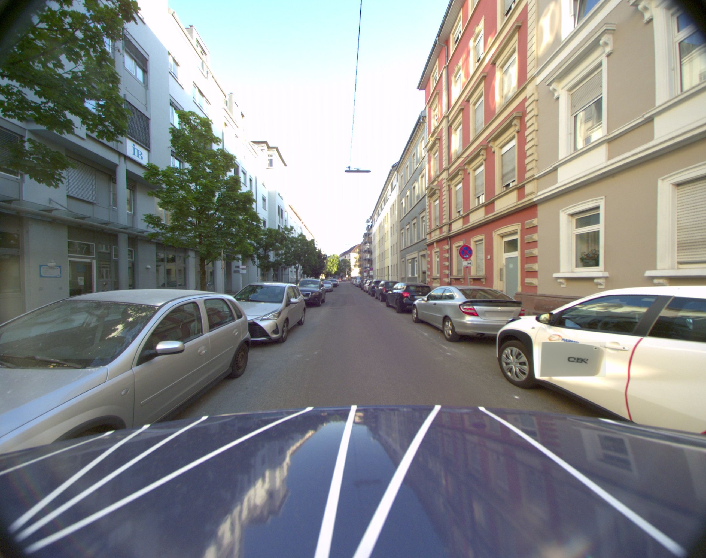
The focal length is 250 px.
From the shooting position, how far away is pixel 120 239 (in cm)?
1015

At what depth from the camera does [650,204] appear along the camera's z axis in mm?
5508

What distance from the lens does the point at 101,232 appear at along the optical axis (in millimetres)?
8931

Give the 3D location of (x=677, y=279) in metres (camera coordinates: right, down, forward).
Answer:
(6.49, -0.05, 4.97)

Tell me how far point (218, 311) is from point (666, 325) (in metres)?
4.81

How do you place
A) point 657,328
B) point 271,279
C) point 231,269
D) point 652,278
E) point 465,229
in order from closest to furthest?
point 657,328, point 652,278, point 465,229, point 231,269, point 271,279

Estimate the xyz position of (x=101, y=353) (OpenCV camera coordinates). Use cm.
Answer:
(-222, 63, 217)

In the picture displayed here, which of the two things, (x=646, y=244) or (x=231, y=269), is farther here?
(x=231, y=269)

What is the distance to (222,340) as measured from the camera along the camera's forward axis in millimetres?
3547

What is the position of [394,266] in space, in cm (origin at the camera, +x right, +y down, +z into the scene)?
(549, -210, 3404)

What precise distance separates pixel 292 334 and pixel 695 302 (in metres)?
9.33

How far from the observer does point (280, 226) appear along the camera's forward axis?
35238mm

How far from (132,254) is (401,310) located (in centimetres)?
1283

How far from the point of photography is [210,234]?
27.9ft

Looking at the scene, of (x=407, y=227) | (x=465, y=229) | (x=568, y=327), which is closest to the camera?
(x=568, y=327)

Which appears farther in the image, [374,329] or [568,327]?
[374,329]

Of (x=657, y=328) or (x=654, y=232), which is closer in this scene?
(x=657, y=328)

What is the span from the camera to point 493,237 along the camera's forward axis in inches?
445

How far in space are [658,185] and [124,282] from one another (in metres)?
17.0

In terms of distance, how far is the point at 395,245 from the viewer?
32977mm

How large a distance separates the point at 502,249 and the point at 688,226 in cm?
597

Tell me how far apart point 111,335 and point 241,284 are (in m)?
23.6

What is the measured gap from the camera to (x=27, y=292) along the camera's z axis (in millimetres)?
7731
